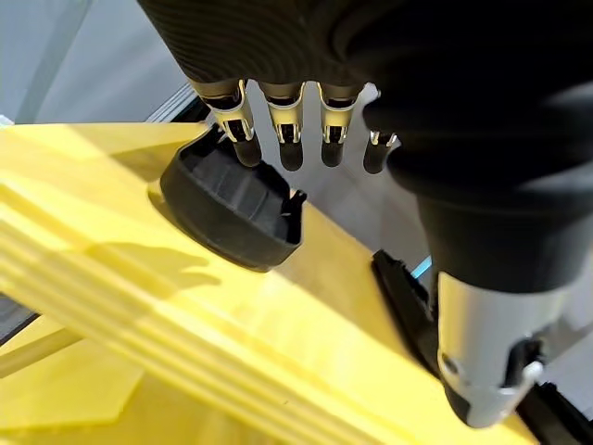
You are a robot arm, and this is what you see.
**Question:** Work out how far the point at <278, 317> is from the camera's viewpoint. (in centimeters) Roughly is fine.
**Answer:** That's 21 cm.

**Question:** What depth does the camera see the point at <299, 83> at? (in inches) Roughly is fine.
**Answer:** Somewhere near 5 in.

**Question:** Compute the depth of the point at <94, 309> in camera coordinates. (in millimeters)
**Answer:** 152 mm.

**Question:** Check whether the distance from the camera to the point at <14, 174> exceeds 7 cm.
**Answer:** Yes

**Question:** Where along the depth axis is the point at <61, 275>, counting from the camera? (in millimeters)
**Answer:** It's about 147 mm away.

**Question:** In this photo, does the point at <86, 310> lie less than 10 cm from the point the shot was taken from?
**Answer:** No

